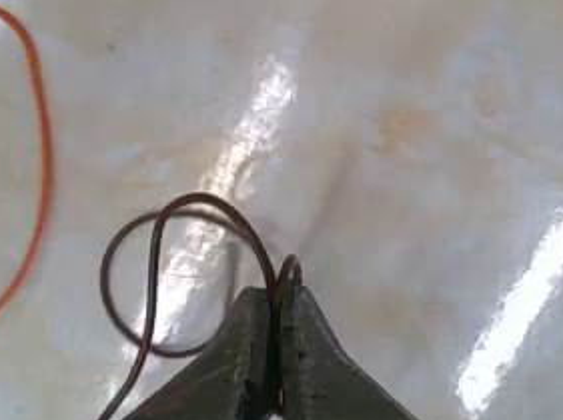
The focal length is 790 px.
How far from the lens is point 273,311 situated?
0.429 feet

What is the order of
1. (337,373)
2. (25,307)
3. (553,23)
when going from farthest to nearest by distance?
(25,307), (553,23), (337,373)

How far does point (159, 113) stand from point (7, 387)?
0.277 feet

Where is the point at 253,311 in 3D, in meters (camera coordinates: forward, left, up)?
(0.127, 0.004, -0.016)

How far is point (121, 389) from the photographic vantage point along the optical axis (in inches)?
8.17

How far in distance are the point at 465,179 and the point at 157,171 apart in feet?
0.252

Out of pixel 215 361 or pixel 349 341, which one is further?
pixel 349 341

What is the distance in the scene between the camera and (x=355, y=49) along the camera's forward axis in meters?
0.190

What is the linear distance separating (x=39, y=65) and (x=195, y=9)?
0.042 m

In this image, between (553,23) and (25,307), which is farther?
(25,307)

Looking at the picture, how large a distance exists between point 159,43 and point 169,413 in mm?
125

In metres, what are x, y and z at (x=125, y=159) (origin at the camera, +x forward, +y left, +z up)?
(0.199, 0.039, 0.013)

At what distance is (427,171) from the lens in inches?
7.57

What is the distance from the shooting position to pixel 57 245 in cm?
20.4

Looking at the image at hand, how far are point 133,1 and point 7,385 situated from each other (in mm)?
106

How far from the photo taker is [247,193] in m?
0.197

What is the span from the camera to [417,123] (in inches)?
7.51

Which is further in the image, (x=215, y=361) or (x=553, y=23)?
(x=553, y=23)

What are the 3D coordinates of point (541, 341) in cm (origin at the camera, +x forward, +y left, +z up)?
(19.5, -6.5, -3.3)

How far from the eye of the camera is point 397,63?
0.189 m

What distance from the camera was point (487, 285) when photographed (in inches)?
7.67

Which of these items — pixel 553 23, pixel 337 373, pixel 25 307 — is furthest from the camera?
pixel 25 307

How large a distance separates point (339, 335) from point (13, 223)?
0.089m
